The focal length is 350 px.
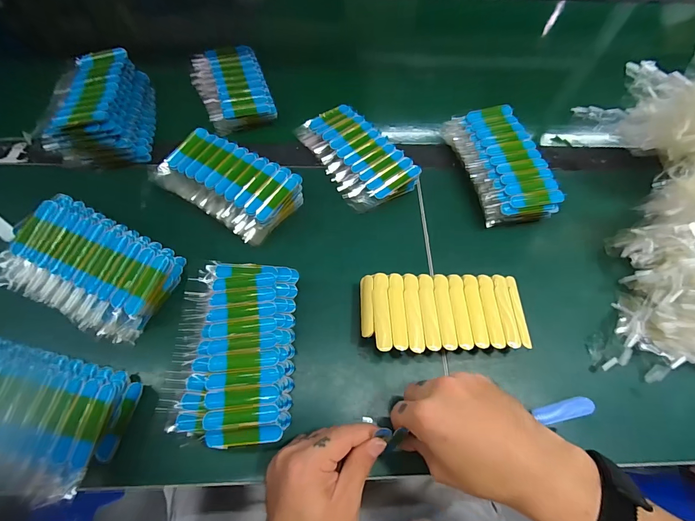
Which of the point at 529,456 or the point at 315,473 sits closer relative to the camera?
the point at 529,456

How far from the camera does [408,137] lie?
1.626 ft

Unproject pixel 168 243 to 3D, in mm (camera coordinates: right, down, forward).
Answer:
(-200, -19, 395)

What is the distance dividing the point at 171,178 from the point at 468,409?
39.5cm

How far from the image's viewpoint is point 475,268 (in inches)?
15.71

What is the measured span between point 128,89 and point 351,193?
32.4 centimetres

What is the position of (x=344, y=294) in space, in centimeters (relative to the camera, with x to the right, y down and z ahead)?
(-0.3, 3.7, 38.0)

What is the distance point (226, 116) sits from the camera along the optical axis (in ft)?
1.55

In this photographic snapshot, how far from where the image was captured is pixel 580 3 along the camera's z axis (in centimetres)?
134.2

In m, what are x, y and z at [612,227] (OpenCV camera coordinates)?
(0.323, -0.041, 0.430)

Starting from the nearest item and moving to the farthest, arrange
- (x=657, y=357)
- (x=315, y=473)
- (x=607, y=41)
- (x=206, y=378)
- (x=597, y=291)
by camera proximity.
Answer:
(x=315, y=473) < (x=206, y=378) < (x=657, y=357) < (x=597, y=291) < (x=607, y=41)

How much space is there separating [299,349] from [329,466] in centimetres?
12.2

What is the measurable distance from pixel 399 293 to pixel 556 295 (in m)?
0.18

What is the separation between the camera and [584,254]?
418 millimetres

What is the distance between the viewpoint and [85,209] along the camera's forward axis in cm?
37.9

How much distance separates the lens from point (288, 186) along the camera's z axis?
397 mm

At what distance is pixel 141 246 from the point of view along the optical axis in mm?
350

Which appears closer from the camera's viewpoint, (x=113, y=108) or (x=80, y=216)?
(x=80, y=216)

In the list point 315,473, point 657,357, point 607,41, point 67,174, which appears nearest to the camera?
point 315,473

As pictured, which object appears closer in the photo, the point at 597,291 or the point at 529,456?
the point at 529,456

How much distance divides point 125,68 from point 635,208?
26.31 inches

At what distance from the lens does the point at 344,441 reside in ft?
0.87

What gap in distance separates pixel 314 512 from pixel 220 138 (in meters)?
0.39
